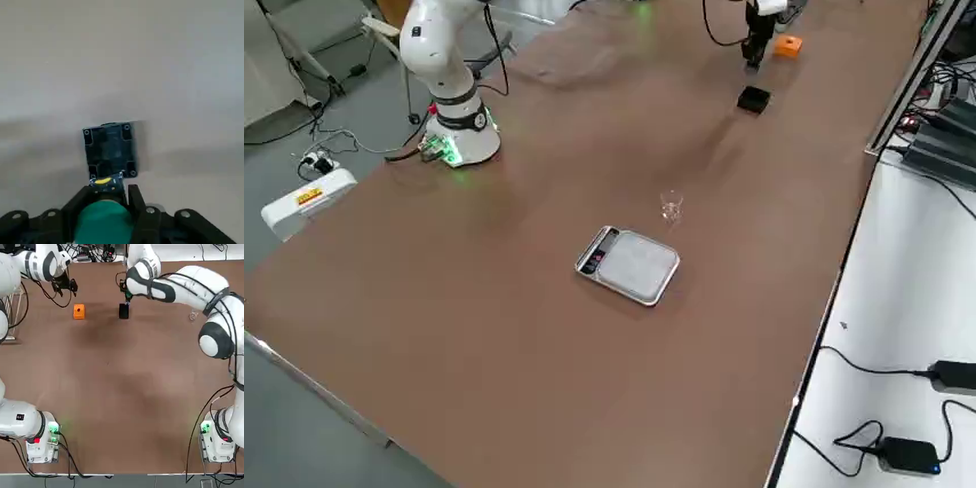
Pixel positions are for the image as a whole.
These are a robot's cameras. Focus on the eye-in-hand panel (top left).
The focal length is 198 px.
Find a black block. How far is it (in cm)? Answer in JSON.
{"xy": [110, 148], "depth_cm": 27.4}
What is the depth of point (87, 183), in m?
0.319
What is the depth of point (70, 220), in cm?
10.9
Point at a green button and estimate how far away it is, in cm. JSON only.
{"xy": [106, 219], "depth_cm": 11.6}
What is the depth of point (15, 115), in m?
0.333
